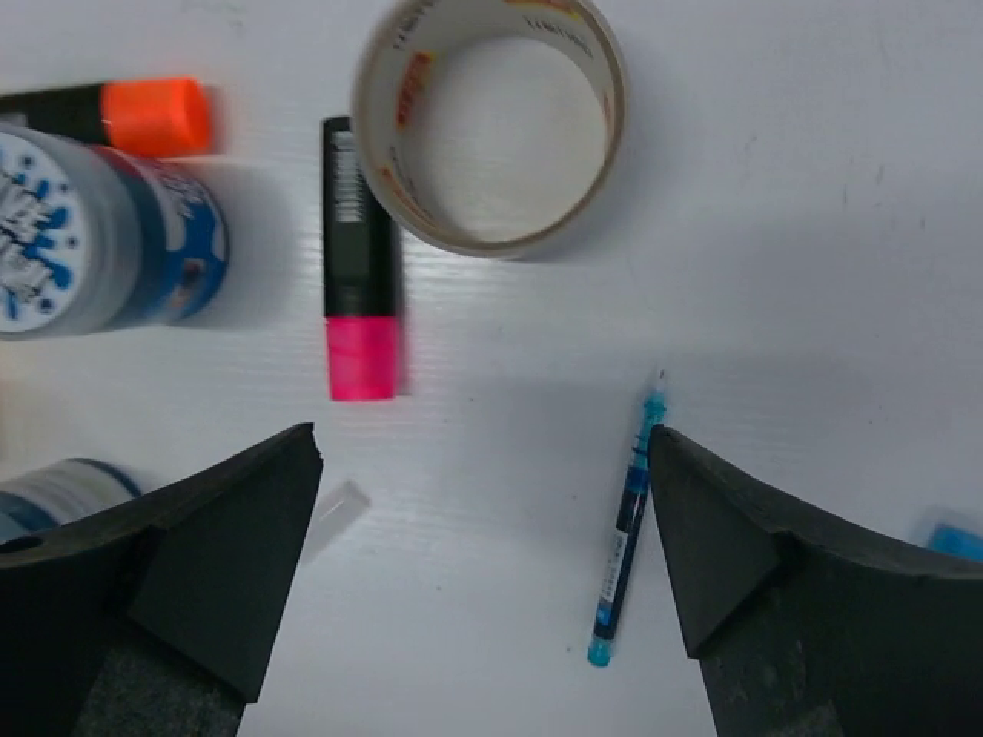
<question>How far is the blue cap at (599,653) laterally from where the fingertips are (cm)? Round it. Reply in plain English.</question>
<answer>It's 4 cm to the right.</answer>
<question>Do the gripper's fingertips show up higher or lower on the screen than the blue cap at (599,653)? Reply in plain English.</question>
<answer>The gripper's fingertips are higher in the shot.</answer>
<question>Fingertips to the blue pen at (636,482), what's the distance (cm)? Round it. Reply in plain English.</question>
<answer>My estimate: 10 cm.</answer>
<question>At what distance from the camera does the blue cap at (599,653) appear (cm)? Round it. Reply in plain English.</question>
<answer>Maybe 24 cm.</answer>
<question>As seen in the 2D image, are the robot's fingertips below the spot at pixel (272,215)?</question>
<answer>Yes.</answer>
